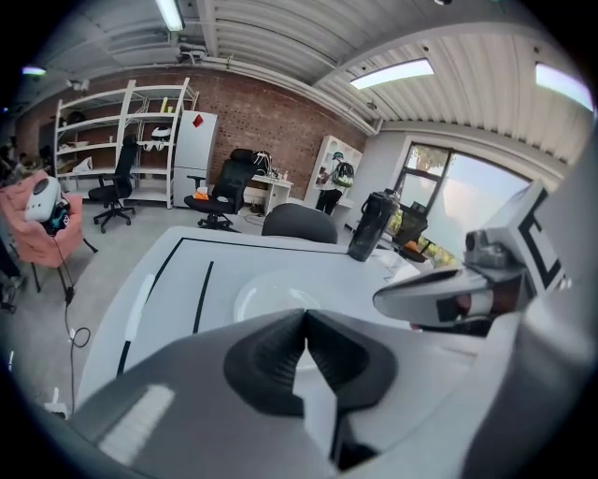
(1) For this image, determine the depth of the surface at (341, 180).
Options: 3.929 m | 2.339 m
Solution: 2.339 m
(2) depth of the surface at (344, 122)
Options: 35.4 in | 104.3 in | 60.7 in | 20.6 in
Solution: 104.3 in
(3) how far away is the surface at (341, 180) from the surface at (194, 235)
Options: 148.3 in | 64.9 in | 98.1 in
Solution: 98.1 in
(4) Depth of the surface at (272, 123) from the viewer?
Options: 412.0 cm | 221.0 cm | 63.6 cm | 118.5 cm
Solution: 221.0 cm
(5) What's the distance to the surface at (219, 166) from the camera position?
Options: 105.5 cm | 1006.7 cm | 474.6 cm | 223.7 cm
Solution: 223.7 cm
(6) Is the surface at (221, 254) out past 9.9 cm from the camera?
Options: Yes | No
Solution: Yes
